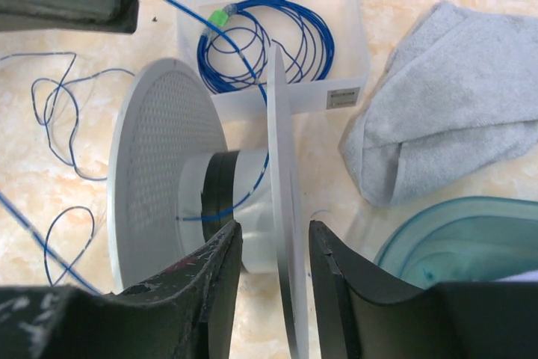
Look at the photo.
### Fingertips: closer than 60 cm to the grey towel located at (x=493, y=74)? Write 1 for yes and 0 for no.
1

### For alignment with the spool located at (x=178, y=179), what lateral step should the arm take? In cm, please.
5.5 left

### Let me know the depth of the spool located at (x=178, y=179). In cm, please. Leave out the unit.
17.9

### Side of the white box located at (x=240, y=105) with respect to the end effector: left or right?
left

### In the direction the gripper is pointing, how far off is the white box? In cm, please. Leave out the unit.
17.3

